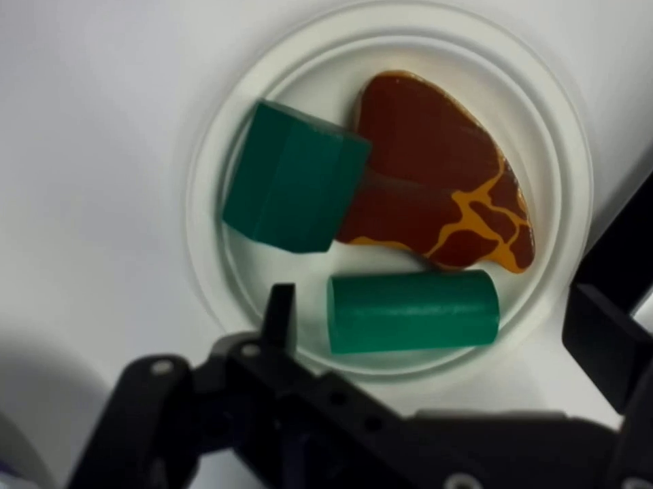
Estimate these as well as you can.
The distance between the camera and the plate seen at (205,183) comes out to 18.0 centimetres.
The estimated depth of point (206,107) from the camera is 17.7 centimetres.
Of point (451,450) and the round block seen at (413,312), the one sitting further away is the round block seen at (413,312).
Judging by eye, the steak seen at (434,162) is 18.6 centimetres from the camera.
